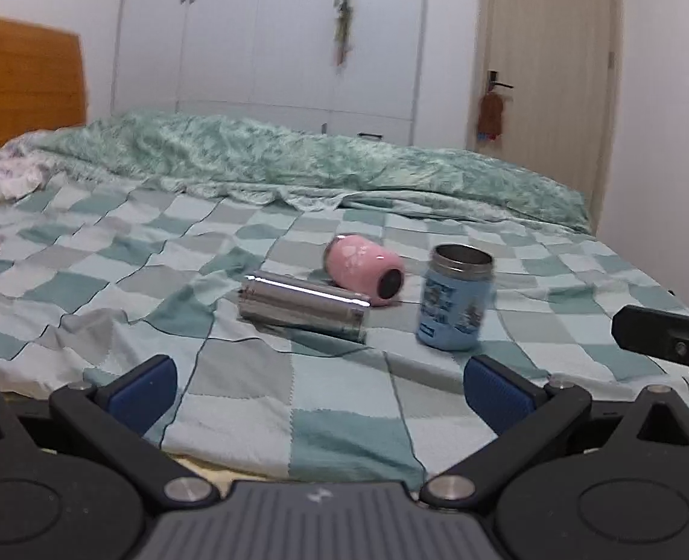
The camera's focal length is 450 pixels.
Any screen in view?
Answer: No
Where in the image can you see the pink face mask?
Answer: I can't spot any pink face mask.
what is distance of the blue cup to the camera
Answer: About 494 mm.
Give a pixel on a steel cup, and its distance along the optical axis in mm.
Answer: [304, 305], 503 mm
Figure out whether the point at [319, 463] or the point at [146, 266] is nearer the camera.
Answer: The point at [319, 463] is closer to the camera.
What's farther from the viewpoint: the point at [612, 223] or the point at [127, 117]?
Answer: The point at [612, 223], I'd say.
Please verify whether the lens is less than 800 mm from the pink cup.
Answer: Yes
